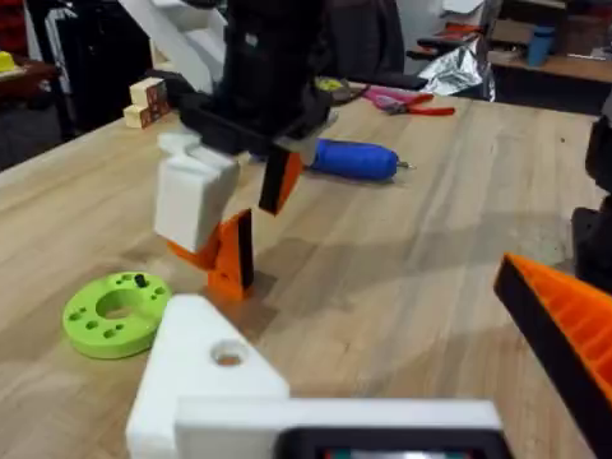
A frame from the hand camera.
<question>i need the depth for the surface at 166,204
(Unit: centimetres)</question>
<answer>28.0 cm.</answer>
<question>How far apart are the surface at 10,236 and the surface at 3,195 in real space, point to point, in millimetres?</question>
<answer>105 mm.</answer>
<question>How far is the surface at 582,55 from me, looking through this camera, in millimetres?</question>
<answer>1904 mm.</answer>
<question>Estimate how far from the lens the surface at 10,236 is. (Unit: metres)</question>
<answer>0.487 m.</answer>
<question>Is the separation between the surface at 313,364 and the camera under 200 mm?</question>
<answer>No.</answer>
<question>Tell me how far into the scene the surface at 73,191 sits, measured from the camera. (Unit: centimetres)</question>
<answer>57.1 cm.</answer>
